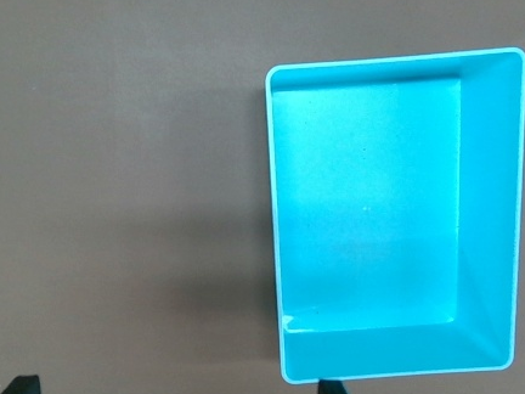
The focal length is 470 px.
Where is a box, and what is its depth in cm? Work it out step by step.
Pixel: (491, 206)
Edges: (273, 223), (520, 209)
Size in the image = sqrt((520 - 273)**2 + (223 - 209)**2) = 247 px
Physical size ~ 25.2 cm
Depth = focal length * physical size / size in the image = 470 * 25.2 / 247 = 48.0 cm
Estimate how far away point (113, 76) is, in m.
0.53
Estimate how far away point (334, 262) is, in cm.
56.6
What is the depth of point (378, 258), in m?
0.56
